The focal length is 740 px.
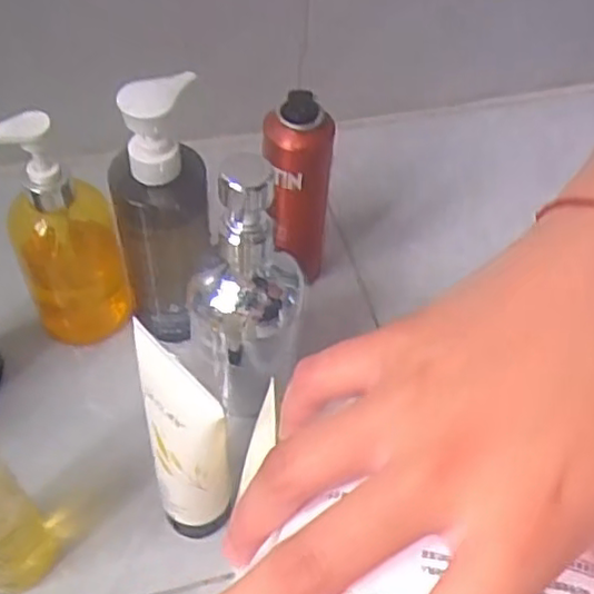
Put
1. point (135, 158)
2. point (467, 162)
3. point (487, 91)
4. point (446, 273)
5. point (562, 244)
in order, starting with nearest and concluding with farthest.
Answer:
point (562, 244)
point (135, 158)
point (446, 273)
point (467, 162)
point (487, 91)

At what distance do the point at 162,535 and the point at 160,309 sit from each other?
15.4 cm

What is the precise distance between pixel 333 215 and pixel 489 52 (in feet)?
1.087

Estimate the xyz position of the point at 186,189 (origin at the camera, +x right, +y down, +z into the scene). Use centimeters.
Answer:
(-7.0, -6.8, 46.6)

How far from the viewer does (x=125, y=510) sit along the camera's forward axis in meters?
0.485

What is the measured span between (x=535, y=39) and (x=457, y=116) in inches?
6.19

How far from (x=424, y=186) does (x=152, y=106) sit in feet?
1.067

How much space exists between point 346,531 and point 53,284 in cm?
37.3

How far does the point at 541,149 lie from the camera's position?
0.698 meters

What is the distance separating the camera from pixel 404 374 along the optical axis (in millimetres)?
206

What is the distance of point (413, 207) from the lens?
66.5cm

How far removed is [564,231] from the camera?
0.649ft

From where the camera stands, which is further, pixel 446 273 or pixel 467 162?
pixel 467 162

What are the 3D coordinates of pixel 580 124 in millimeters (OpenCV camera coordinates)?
(272, -166, 710)

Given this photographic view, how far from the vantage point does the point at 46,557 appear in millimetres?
460

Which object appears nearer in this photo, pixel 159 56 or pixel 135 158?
pixel 135 158

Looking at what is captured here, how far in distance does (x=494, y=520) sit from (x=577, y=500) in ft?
0.067

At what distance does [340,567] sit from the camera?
0.610 ft

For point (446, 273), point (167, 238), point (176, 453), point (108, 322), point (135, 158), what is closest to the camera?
point (176, 453)

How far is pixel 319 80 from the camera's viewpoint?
721 millimetres

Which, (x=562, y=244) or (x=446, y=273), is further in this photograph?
(x=446, y=273)

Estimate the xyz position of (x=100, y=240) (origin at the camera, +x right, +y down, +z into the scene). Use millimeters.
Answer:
(-147, -42, 555)

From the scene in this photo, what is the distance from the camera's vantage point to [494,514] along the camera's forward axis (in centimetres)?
18.3
